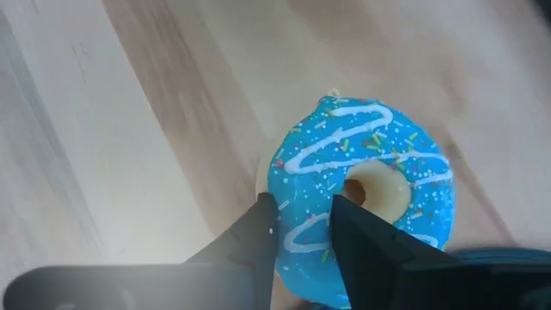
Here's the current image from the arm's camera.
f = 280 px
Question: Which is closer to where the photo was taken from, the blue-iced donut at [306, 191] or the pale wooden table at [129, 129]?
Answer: The closer one is the blue-iced donut.

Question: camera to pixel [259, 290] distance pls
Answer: It's 2.6 in away.

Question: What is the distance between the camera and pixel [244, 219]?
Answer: About 3.3 in from the camera.

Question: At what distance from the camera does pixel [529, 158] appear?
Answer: 5.5 in from the camera.

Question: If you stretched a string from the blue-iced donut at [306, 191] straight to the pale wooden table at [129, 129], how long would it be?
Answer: Around 3.4 in.

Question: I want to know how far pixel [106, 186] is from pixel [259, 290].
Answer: Roughly 3.5 in.

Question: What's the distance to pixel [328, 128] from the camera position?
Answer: Depth: 4.0 in.

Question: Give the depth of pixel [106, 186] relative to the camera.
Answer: It's about 4.7 in away.

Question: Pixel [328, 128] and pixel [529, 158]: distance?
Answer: Best guess: 4.5 in.

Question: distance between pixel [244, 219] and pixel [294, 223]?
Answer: Roughly 0.8 in.

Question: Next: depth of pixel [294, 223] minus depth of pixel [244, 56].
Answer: Roughly -1.7 in.

